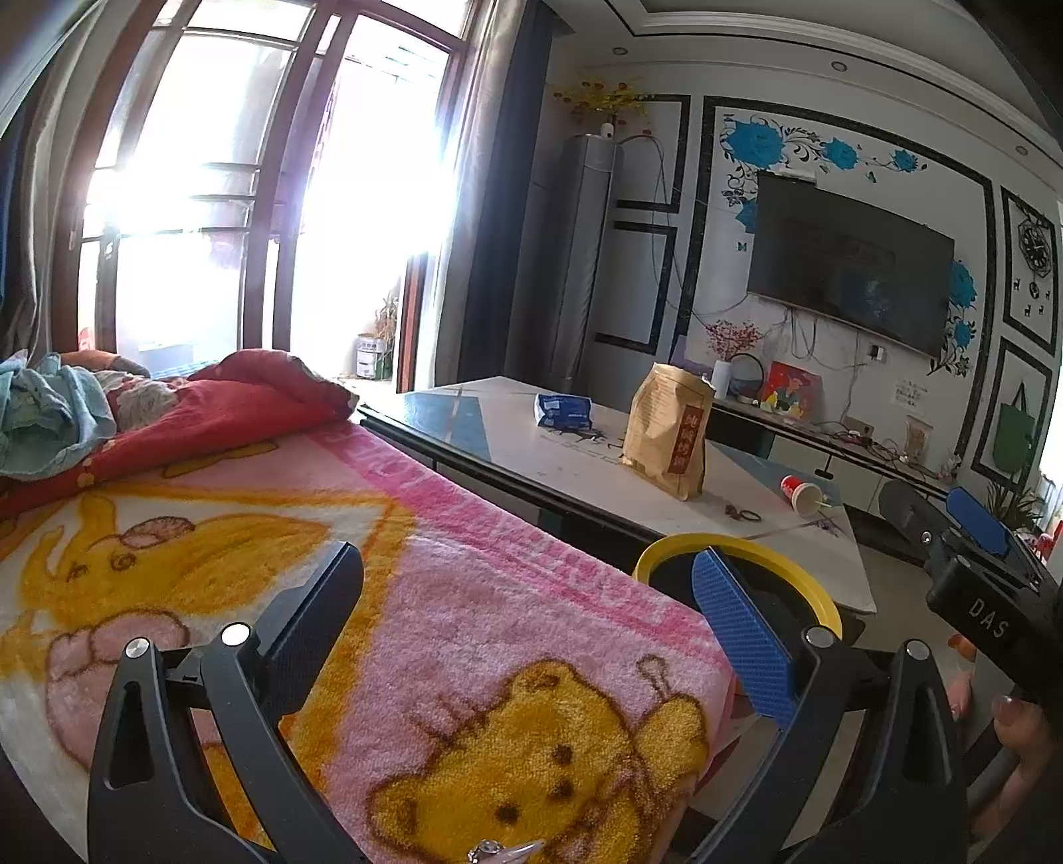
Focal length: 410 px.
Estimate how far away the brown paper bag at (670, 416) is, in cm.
85.5
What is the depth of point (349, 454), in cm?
47.2
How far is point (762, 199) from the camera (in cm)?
174.3
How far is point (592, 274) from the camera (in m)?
2.201
